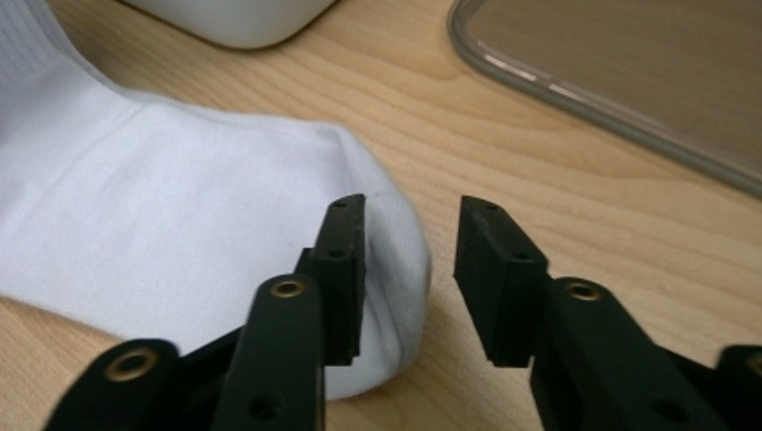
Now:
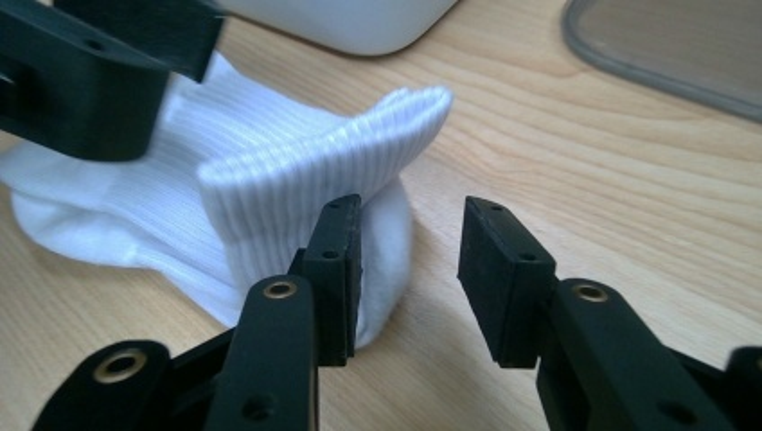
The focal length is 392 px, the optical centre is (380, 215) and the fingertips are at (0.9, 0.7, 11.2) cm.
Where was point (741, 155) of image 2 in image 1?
[597, 169]
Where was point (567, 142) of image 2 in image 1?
[435, 151]
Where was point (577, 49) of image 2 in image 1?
[460, 49]
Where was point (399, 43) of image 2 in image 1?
[280, 35]
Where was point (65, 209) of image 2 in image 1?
out of view
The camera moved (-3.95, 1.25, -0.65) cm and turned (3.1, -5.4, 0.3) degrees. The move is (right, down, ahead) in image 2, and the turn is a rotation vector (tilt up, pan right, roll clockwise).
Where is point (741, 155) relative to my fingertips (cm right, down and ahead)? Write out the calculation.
Same point in image 1: (597, 169)
Lens distortion: small
Without the rotation = (597, 169) rotated by (-3.1, 5.4, -0.3) degrees = (647, 187)
Disparity in x = 647 − 741 = -94 px
Pixels from centre = 647 − 380 = 267 px
Depth = (focal length × move right − pixels from centre × move ahead) / disparity = (392 × (-3.95) − 267 × (-0.65)) / (-94) = (-1548.4 − (-173.55)) / (-94) = -1374.85 / (-94) = 14.6 cm
Right of the camera ≈ 13.6 cm
Down from the camera ≈ -2.3 cm
From the fingertips = (right, down, depth) − fingertips = (13.6, -2.3, 14.6) − (0.9, 0.7, 11.2) = (12.7, -3.0, 3.4) cm
If I closed now, would that point be between the fingertips? no
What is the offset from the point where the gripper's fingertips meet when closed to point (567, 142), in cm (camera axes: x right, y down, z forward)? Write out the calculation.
Same point in image 1: (435, 151)
Lens distortion: small
Without the rotation = (435, 151) rotated by (-3.1, 5.4, -0.3) degrees = (472, 171)
Disparity in x = 472 − 567 = -95 px
Pixels from centre = 472 − 380 = 92 px
Depth = (focal length × move right − pixels from centre × move ahead) / disparity = (392 × (-3.95) − 92 × (-0.65)) / (-95) = (-1548.4 − (-59.8)) / (-95) = -1488.6 / (-95) = 15.7 cm
Right of the camera = (x − centre x) × depth / focal length = (567 − 380) × 15.7 / 392 = 7.5 cm
Down from the camera = (y − centre y) × depth / focal length = (142 − 215) × 15.7 / 392 = -2.9 cm
From the fingertips = (right, down, depth) − fingertips = (7.5, -2.9, 15.7) − (0.9, 0.7, 11.2) = (6.6, -3.6, 4.5) cm
If I closed now, would that point be between the fingertips? no
